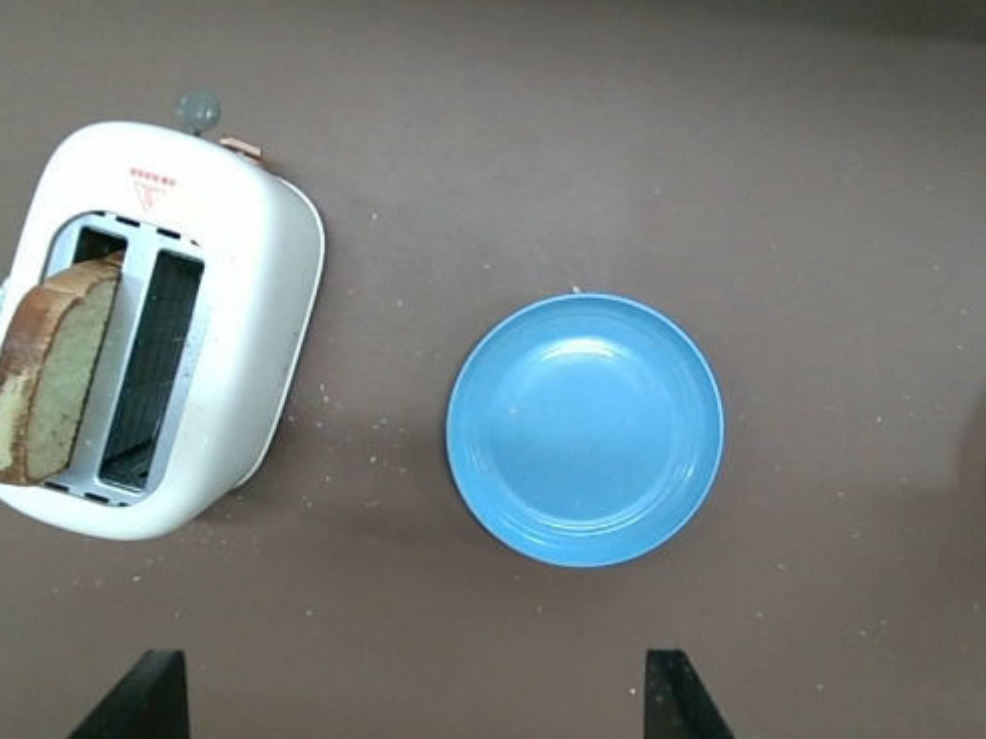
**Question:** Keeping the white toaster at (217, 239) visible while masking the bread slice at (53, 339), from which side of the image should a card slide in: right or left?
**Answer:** left

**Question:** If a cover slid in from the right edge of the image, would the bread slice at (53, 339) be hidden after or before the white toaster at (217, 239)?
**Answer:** after

